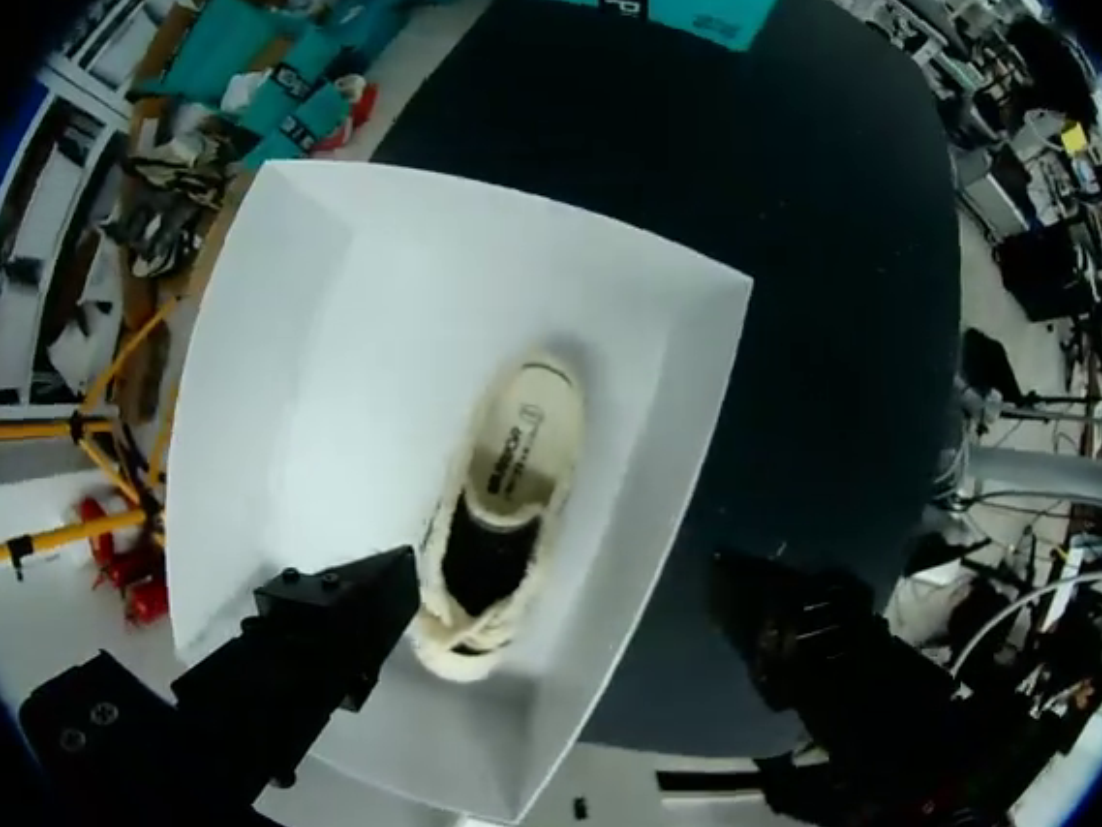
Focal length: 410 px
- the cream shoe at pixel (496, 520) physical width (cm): 7.1
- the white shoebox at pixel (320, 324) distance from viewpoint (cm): 30.8
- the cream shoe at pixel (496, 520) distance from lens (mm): 238
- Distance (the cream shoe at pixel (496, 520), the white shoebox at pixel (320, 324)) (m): 0.234
